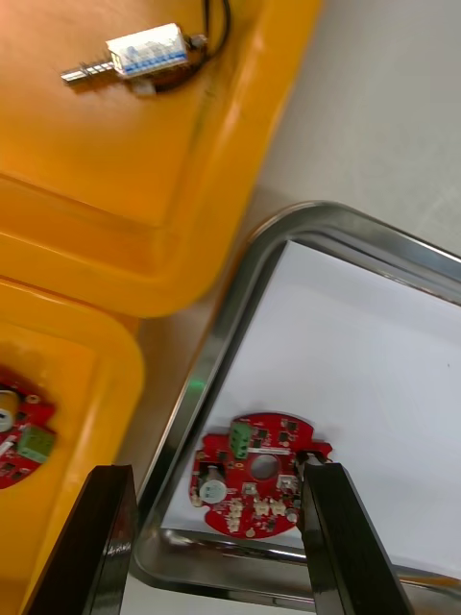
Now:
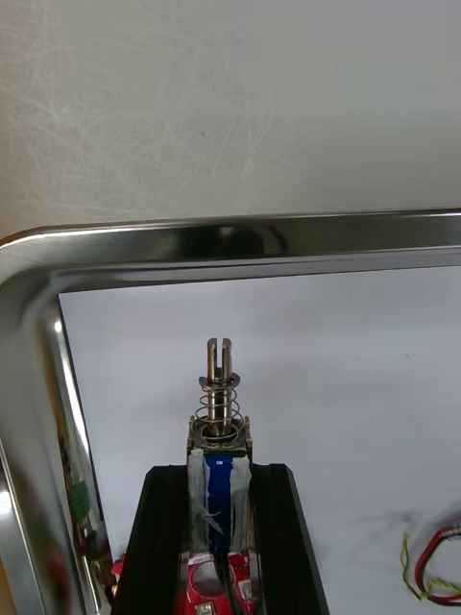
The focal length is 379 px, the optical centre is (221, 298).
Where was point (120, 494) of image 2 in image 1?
[237, 387]
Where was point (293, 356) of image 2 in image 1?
[388, 337]
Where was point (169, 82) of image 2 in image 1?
[415, 148]
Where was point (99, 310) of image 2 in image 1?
[302, 261]
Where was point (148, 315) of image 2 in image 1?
[327, 276]
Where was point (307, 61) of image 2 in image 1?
out of view
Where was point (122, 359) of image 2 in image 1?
[296, 297]
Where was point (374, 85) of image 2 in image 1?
out of view
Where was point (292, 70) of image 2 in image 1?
out of view
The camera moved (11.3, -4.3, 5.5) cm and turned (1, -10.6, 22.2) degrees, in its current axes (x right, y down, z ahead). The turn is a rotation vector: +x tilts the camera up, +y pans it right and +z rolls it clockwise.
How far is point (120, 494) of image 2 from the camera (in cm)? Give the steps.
Same point in image 1: (237, 387)
Lens distortion: small
With the camera's turn undone = (237, 387) rotated by (-1, 10.6, -22.2) degrees = (343, 370)
Disparity in x = 343 - 120 = 223 px
Pixels from centre = 343 - 221 = 122 px
Depth = (focal length * move right - pixels from centre * move ahead) / disparity = (379 * 11.3 - 122 * 5.5) / 223 = (4282.7 - 671) / 223 = 3611.7 / 223 = 16.2 cm
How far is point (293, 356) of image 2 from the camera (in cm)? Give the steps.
Same point in image 1: (388, 337)
Lens distortion: small
With the camera's turn undone = (388, 337) rotated by (-1, 10.6, -22.2) degrees = (483, 260)
Disparity in x = 483 - 293 = 190 px
Pixels from centre = 483 - 221 = 262 px
Depth = (focal length * move right - pixels from centre * move ahead) / disparity = (379 * 11.3 - 262 * 5.5) / 190 = (4282.7 - 1441) / 190 = 2841.7 / 190 = 15.0 cm
